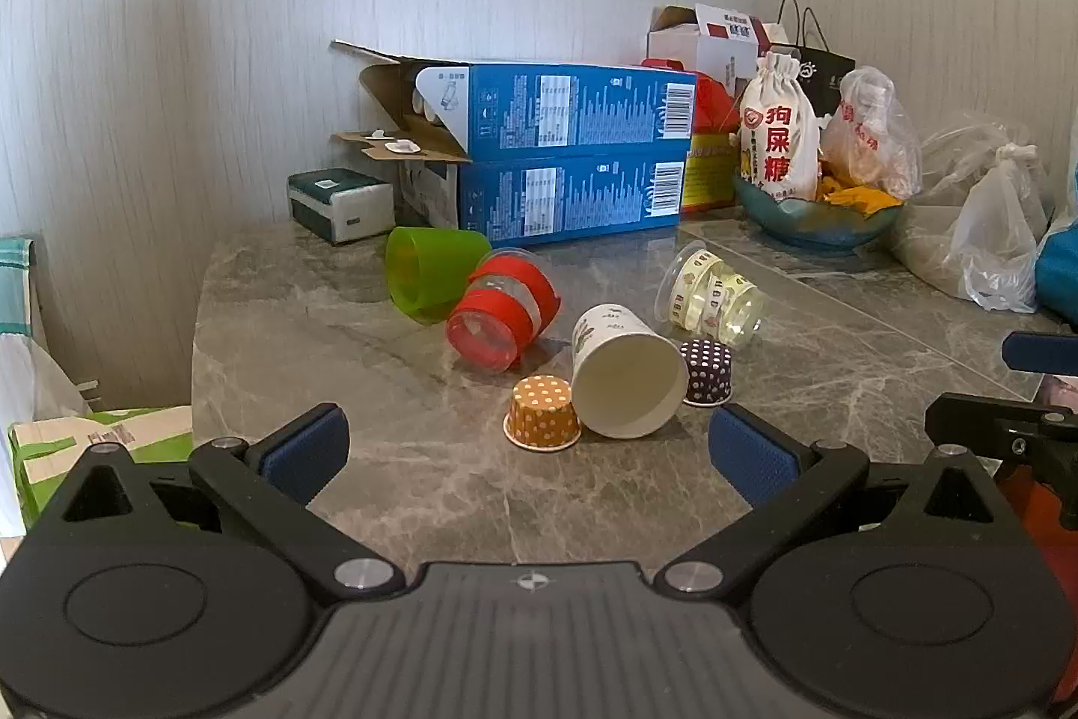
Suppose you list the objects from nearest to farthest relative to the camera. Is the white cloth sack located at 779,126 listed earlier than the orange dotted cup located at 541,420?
no
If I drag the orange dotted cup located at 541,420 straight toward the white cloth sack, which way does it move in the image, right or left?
right
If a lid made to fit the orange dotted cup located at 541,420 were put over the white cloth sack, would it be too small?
yes
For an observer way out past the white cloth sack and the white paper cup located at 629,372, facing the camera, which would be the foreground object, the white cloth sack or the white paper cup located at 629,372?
the white cloth sack
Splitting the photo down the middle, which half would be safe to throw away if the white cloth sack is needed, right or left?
left
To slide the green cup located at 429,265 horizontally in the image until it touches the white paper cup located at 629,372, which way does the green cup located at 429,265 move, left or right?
right
